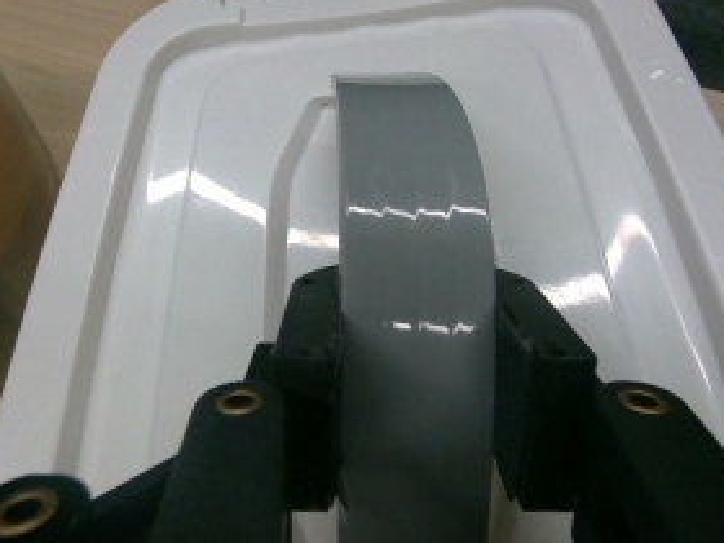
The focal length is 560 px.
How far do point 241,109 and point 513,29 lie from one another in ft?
0.282

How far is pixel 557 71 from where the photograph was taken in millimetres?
162

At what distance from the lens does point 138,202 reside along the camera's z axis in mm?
160

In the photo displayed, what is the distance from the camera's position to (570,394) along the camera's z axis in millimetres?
68

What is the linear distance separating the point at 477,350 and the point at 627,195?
7.5cm

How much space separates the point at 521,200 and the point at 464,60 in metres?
0.056

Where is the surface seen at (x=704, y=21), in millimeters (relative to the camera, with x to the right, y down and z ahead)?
(842, -614, 1379)

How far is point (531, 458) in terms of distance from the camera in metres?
0.070

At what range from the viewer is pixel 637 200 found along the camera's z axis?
5.07 inches

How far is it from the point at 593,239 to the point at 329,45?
103mm

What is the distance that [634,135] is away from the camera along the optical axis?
14.2 centimetres

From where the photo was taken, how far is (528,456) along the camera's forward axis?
70 millimetres

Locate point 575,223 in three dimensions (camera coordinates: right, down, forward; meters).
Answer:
(0.049, -0.011, 0.129)

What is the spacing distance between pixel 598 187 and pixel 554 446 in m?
0.083

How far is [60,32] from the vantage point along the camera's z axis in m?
0.411

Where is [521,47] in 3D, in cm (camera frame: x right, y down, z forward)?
(4.7, -6.7, 16.7)

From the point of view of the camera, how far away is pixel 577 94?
0.155 metres
